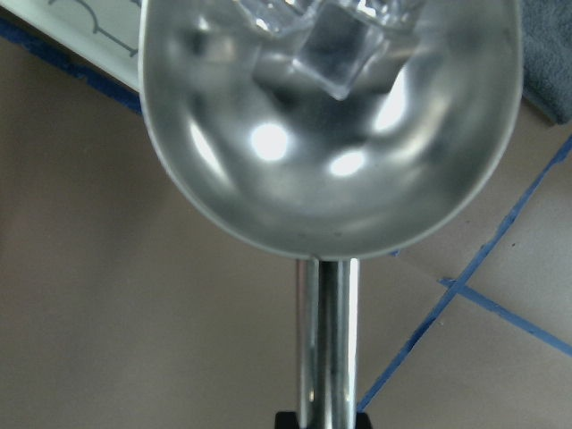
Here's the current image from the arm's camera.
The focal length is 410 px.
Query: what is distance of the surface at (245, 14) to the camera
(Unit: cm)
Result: 13.7 centimetres
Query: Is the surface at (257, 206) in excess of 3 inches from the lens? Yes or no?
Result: yes
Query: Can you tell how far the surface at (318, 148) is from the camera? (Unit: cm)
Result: 14.1 centimetres
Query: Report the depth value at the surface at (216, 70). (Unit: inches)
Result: 5.4 inches
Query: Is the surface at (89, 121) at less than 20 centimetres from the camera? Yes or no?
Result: no
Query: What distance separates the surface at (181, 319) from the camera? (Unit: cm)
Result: 32.5 centimetres
